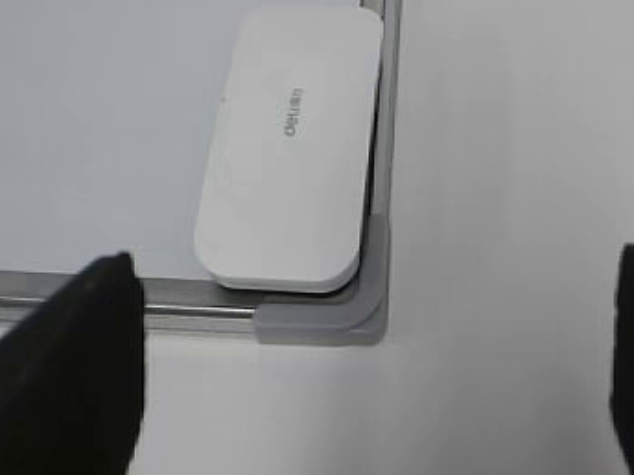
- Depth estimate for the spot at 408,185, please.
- 37.9 centimeters.
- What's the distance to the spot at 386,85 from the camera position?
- 39.7 centimeters.
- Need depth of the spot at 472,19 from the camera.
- 41.7 centimeters.
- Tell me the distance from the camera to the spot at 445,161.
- 38.2 centimeters.
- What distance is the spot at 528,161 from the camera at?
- 37.9 centimeters.
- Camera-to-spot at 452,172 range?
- 38.0 centimeters.
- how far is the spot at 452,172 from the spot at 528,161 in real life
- 3.3 centimeters.
